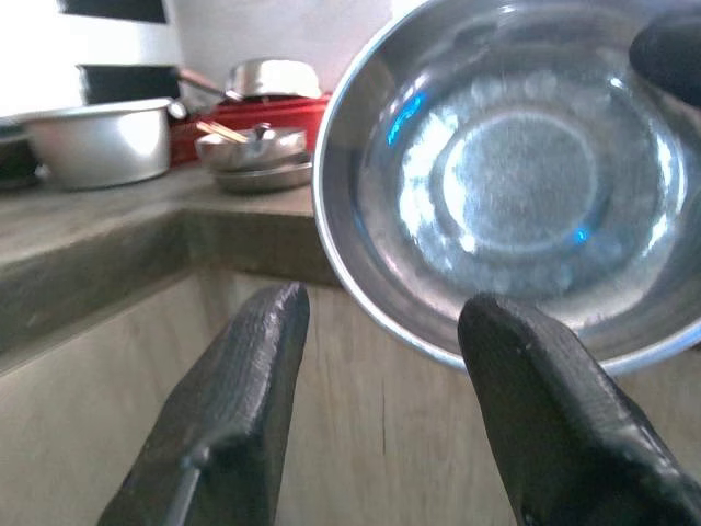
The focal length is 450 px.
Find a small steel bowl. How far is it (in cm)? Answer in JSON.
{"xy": [271, 147], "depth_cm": 56.6}
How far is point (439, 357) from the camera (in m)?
0.14
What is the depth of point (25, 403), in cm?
41.7
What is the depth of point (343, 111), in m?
0.17
